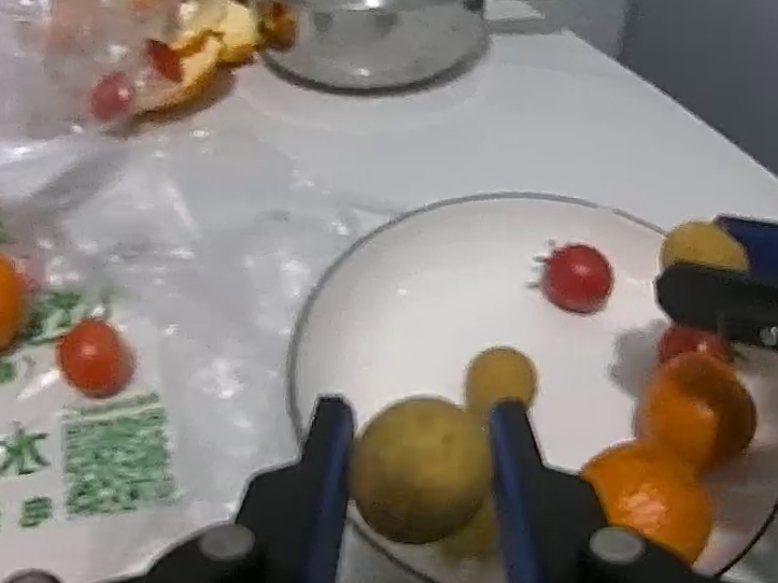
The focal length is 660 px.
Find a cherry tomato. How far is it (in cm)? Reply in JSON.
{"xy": [573, 276], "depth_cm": 25.5}
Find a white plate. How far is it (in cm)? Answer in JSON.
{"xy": [441, 286], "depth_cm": 26.6}
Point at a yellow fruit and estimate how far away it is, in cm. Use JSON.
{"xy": [423, 456], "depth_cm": 10.5}
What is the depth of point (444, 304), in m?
0.263
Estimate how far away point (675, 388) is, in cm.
20.2
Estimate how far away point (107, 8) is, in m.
0.331
